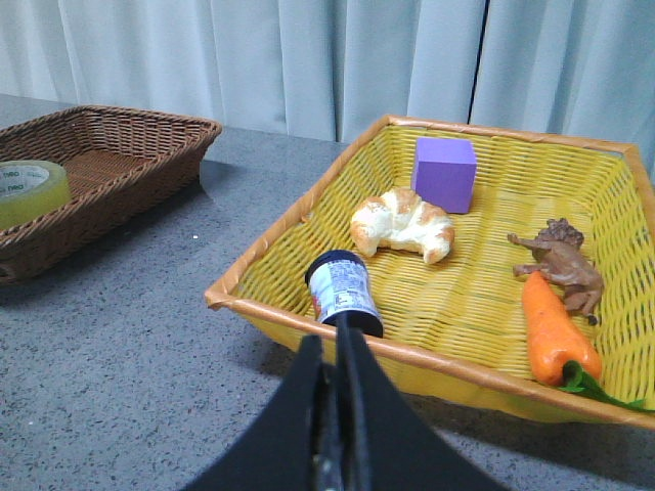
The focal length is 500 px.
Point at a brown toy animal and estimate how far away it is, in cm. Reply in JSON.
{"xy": [562, 261], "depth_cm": 42.6}
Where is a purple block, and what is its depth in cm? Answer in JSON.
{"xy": [445, 174], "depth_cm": 51.9}
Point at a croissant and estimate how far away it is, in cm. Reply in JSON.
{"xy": [401, 226], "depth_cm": 47.1}
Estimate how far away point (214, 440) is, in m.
0.309
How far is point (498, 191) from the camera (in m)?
0.585
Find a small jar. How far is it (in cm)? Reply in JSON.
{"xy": [345, 292], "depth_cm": 35.0}
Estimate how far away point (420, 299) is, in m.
0.423
